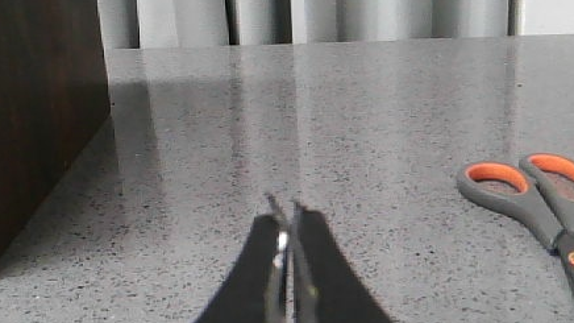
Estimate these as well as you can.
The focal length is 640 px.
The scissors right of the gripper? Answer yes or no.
yes
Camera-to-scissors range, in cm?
31.6 centimeters
